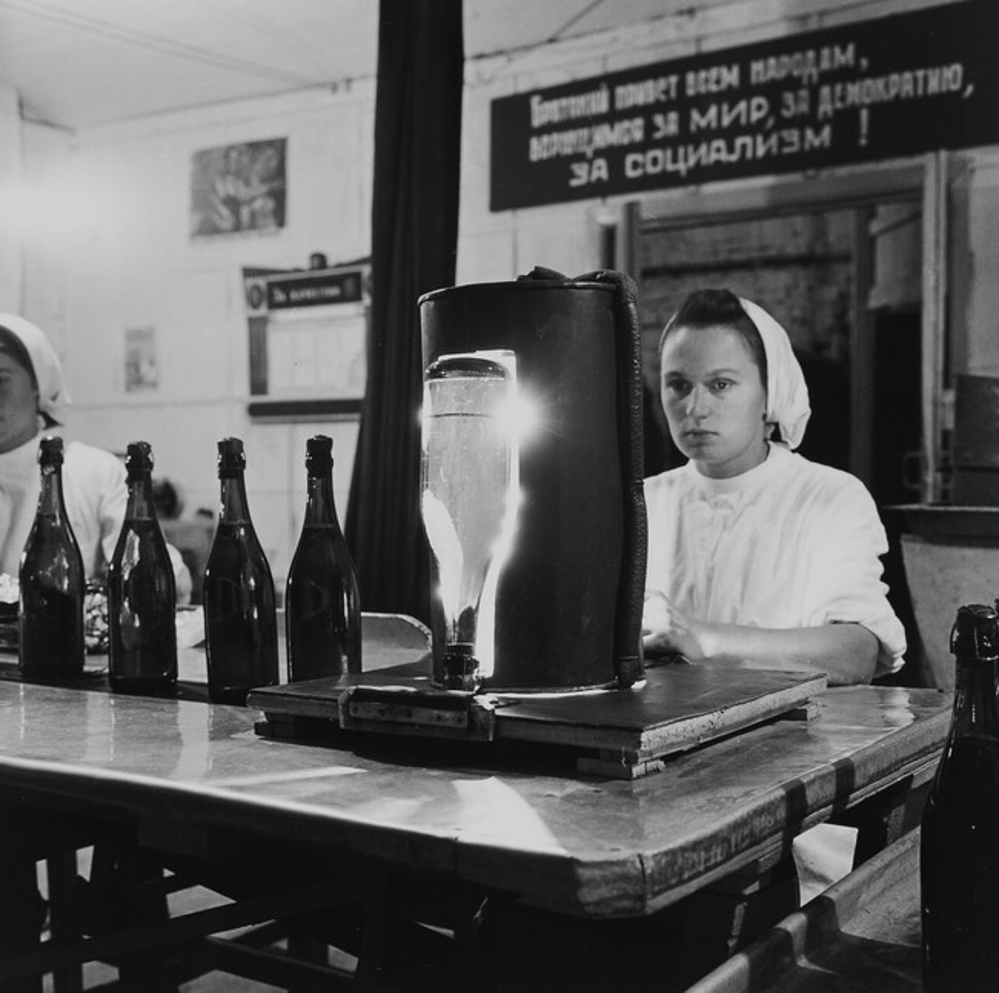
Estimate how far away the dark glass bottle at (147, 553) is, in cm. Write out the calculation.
Endpoints: (142, 442), (142, 694)
Real size: about 31.3 cm
Size in the image = 694 - 442 = 252 px
Focal length: about 1150 px
Distance from the camera = focal length * real size / size in the image = 1150 * 31.3 / 252 = 142.8 cm
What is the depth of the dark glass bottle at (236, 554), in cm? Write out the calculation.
Endpoints: (226, 437), (241, 705)
Real size: about 30.7 cm
Size in the image = sqrt((241 - 226)^2 + (705 - 437)^2) = 268 px
Distance from the camera = focal length * real size / size in the image = 1150 * 30.7 / 268 = 131.7 cm
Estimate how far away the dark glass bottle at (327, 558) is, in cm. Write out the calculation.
Endpoints: (324, 436), (323, 679)
Real size: about 27.8 cm
Size in the image = sqrt((324 - 323)^2 + (679 - 436)^2) = 243 px
Distance from the camera = focal length * real size / size in the image = 1150 * 27.8 / 243 = 131.6 cm
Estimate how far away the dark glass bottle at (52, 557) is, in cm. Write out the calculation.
Endpoints: (52, 437), (52, 680)
Real size: about 32.1 cm
Size in the image = 680 - 437 = 243 px
Distance from the camera = focal length * real size / size in the image = 1150 * 32.1 / 243 = 151.9 cm
